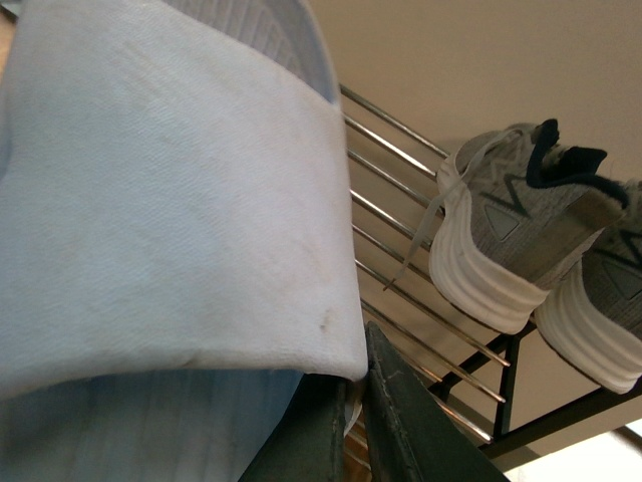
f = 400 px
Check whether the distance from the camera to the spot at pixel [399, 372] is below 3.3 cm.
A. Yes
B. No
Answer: B
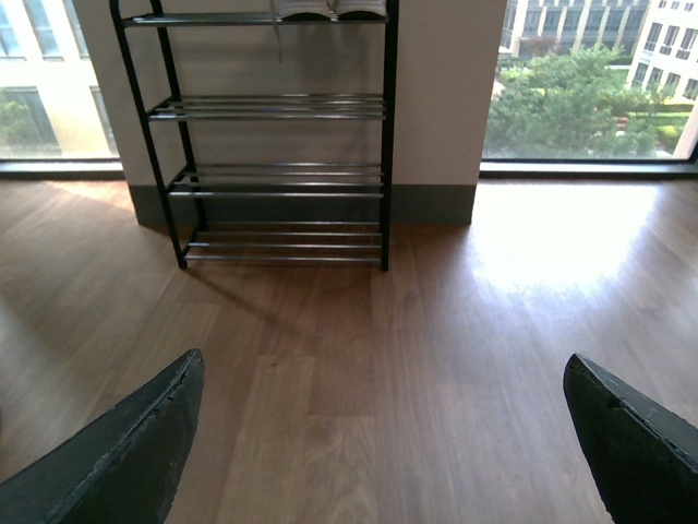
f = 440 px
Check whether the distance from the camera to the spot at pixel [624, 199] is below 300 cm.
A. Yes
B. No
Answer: A
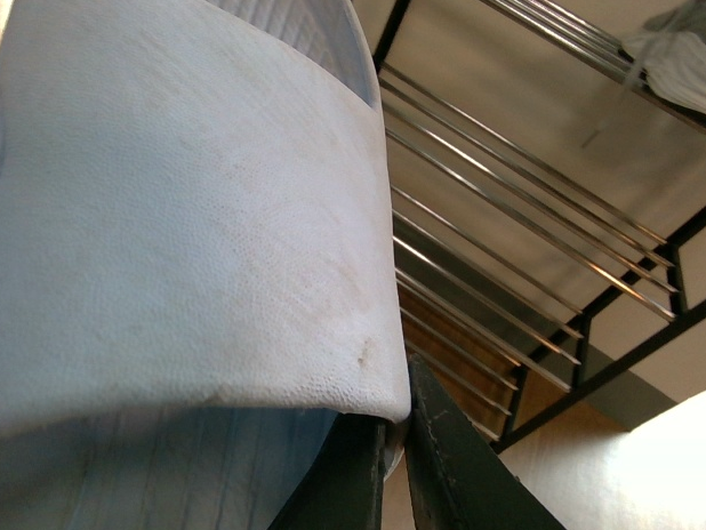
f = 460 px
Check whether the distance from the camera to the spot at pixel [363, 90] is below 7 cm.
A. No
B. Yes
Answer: A
